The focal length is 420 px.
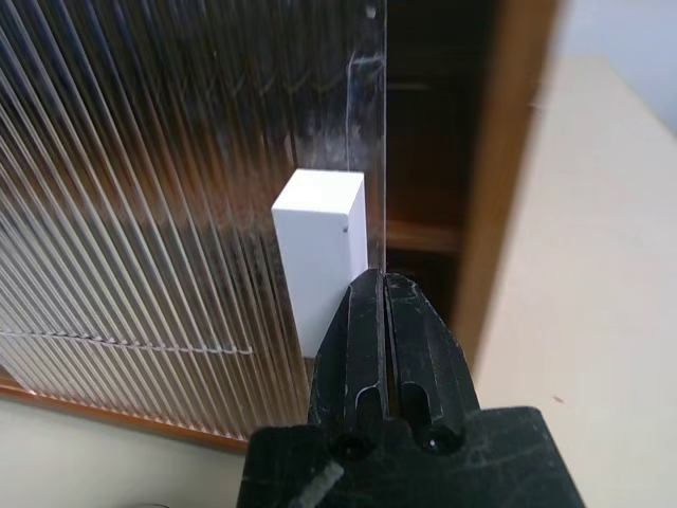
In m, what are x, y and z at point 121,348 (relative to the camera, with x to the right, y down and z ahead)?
(-0.090, 0.040, 0.174)

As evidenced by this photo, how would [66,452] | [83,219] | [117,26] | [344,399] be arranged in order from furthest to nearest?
1. [66,452]
2. [83,219]
3. [117,26]
4. [344,399]

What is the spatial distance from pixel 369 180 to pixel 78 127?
3.25 inches

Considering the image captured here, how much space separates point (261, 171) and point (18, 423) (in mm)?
217

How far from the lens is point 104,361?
182 mm

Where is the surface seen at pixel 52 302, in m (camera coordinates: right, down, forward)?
(-0.115, 0.020, 0.166)

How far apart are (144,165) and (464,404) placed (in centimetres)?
10.4

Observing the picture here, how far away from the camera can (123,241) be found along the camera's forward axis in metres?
0.137

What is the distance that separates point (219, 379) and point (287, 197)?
10.6cm

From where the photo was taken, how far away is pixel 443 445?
64 millimetres

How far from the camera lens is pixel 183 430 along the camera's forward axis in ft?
0.652

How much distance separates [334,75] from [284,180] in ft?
0.103

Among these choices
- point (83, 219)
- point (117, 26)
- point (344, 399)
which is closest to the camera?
point (344, 399)

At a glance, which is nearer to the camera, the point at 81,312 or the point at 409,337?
the point at 409,337

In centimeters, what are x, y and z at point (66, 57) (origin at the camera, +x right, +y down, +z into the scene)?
(-6.7, -4.9, 10.2)

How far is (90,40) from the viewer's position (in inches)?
3.86

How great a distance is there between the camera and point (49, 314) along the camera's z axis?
17.2 cm

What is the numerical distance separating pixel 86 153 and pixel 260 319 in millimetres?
74

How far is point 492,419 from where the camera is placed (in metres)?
0.062

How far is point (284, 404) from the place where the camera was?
0.168 m

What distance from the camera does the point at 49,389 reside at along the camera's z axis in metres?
0.210

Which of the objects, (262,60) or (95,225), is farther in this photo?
(95,225)

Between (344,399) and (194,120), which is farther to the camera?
(194,120)
